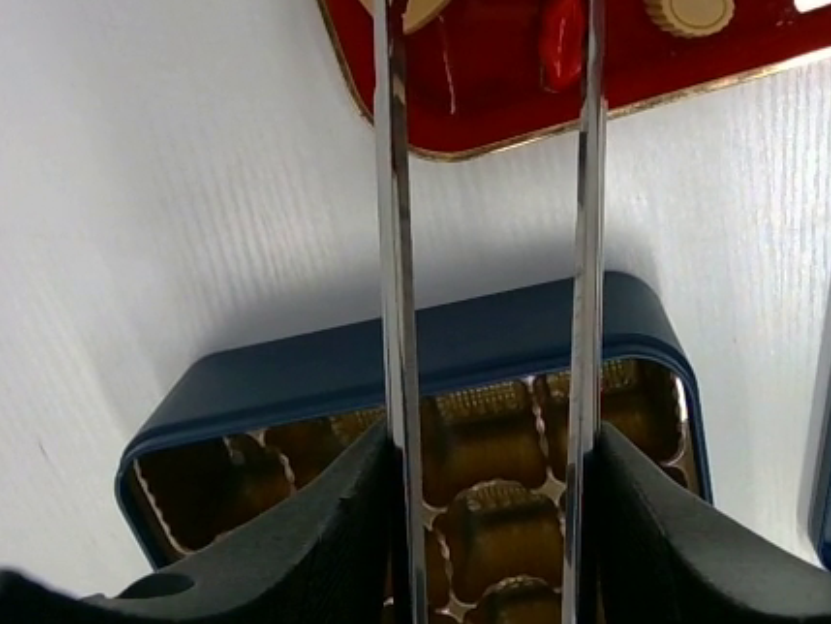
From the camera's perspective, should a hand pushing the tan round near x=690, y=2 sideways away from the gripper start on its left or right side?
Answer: Left
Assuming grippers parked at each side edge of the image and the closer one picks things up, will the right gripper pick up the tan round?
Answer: Yes
